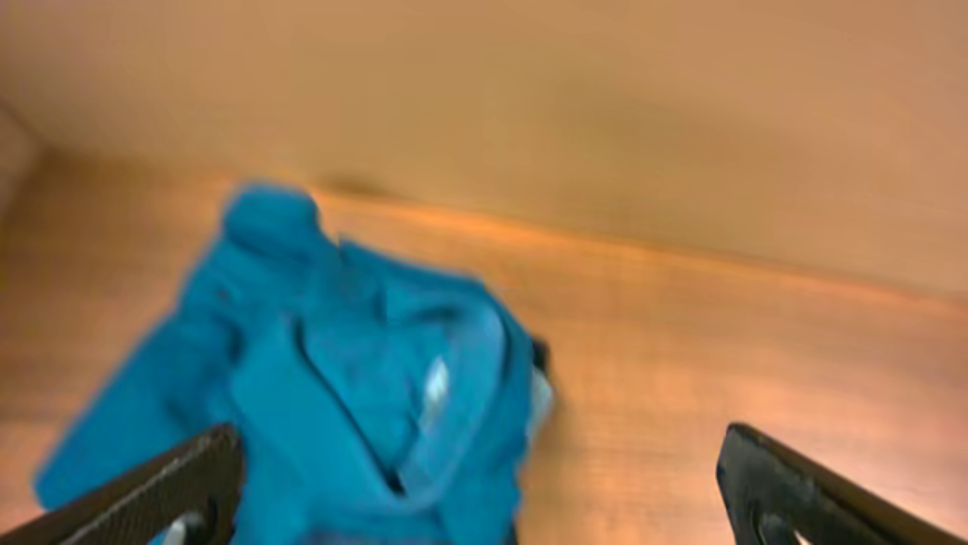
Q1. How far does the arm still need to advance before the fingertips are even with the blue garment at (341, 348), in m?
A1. 0.203 m forward.

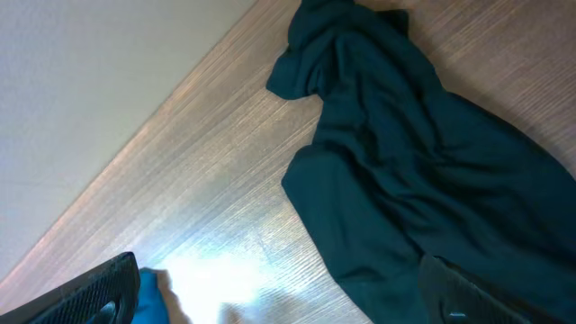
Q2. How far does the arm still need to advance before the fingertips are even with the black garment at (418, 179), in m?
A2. 0.183 m forward.

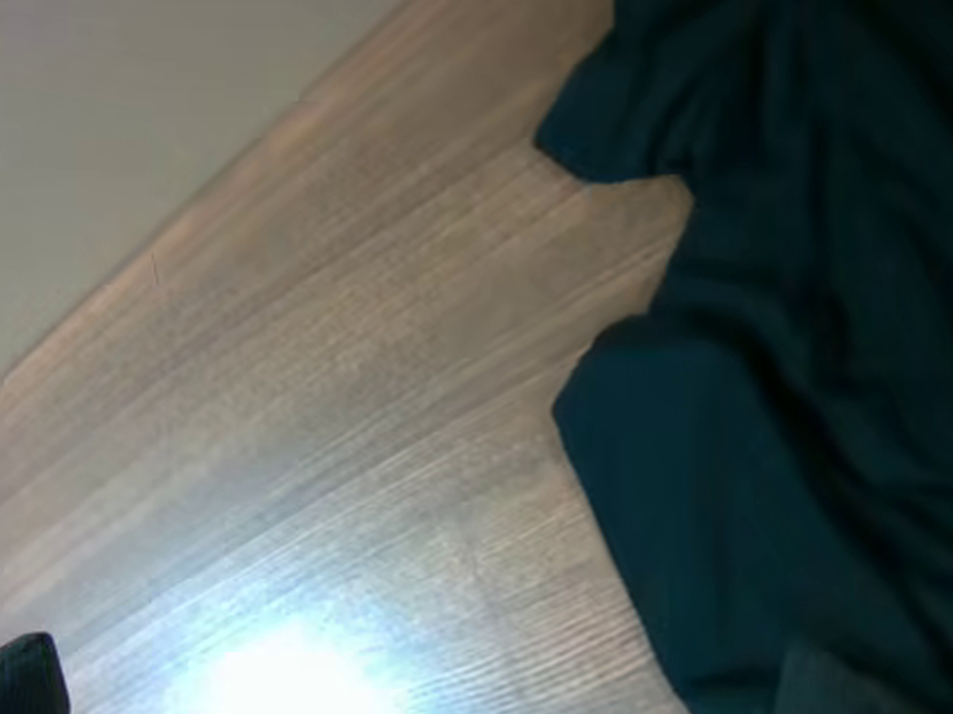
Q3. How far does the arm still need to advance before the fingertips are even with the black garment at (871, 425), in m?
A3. 0.173 m forward.

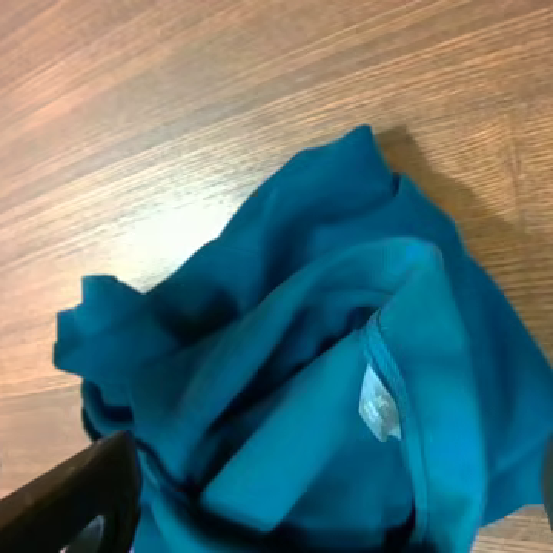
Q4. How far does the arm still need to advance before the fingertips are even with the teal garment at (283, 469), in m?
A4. 0.087 m forward.

